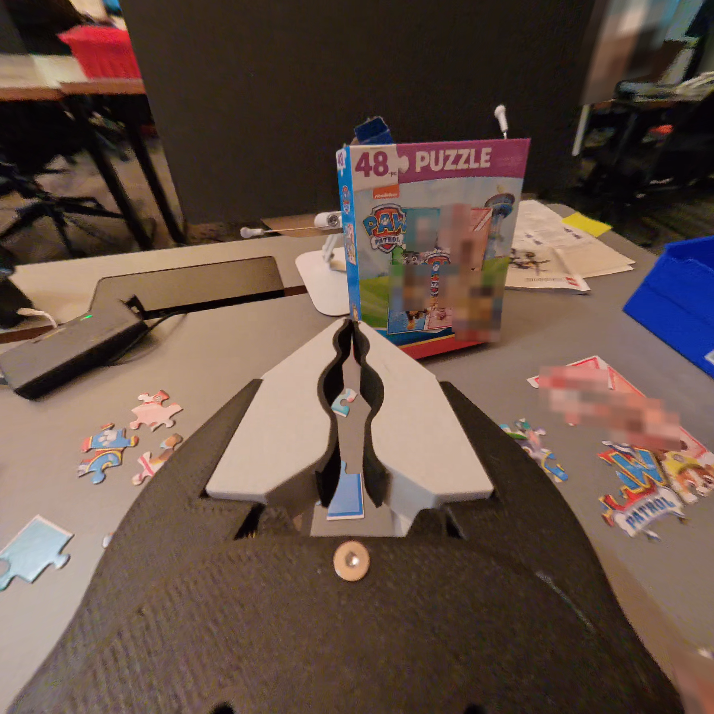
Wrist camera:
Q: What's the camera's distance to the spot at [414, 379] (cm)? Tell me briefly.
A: The spot at [414, 379] is at a depth of 9.8cm.
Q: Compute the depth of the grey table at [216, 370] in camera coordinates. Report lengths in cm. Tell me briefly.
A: The estimated depth of the grey table at [216, 370] from the camera is 34.7cm.
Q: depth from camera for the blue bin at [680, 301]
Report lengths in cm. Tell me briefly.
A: The z-distance from the camera to the blue bin at [680, 301] is 38.5cm.
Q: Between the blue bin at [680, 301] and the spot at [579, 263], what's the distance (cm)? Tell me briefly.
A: The estimated distance from the spot at [579, 263] to the blue bin at [680, 301] is 18.4cm.
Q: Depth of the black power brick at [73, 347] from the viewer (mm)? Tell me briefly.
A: Seen from the camera, the black power brick at [73, 347] lies at a depth of 324mm.
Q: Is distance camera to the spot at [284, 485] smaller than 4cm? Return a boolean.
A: False
